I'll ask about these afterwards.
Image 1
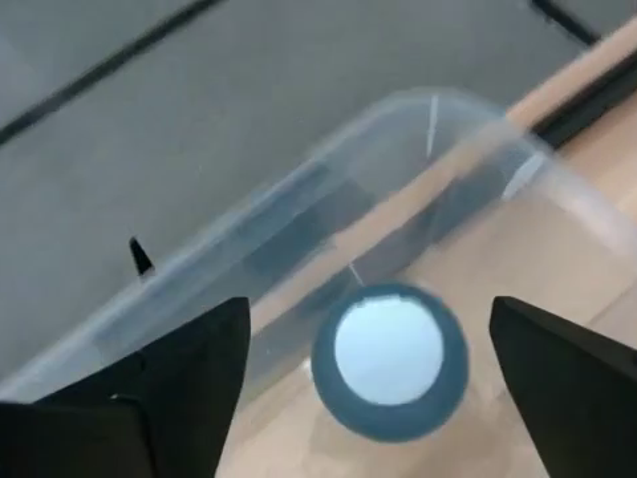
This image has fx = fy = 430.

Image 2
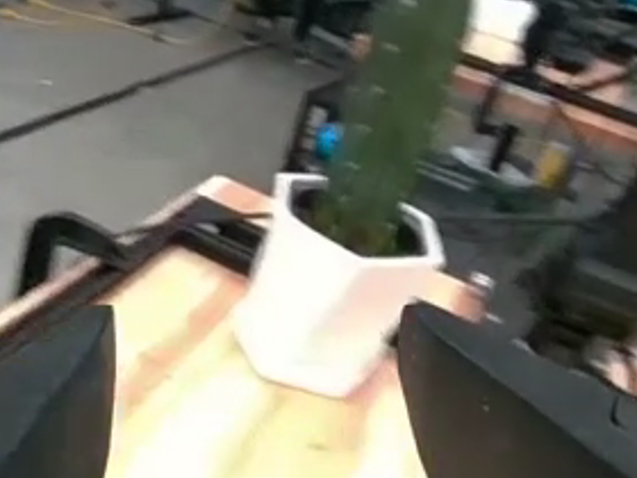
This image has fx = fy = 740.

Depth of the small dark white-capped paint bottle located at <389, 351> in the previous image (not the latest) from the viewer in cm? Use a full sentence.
The distance between the camera and the small dark white-capped paint bottle located at <389, 351> in the previous image (not the latest) comes out to 10.4 cm.
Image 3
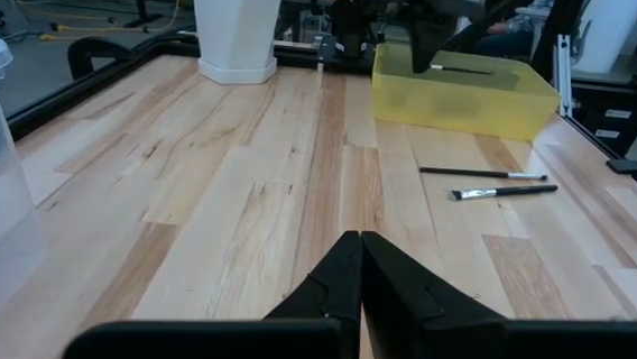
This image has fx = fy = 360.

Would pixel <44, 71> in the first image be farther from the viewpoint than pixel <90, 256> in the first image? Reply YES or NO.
YES
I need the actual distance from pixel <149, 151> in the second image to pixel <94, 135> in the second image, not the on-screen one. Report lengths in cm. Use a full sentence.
Taking depth into account, pixel <149, 151> in the second image and pixel <94, 135> in the second image are 25.0 cm apart.
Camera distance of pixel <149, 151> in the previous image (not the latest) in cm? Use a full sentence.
The z-distance from the camera to pixel <149, 151> in the previous image (not the latest) is 311.7 cm.
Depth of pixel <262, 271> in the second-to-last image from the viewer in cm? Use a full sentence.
The z-distance from the camera to pixel <262, 271> in the second-to-last image is 60.1 cm.
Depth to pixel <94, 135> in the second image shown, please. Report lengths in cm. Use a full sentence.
Pixel <94, 135> in the second image shown sits 309.2 cm from the camera.
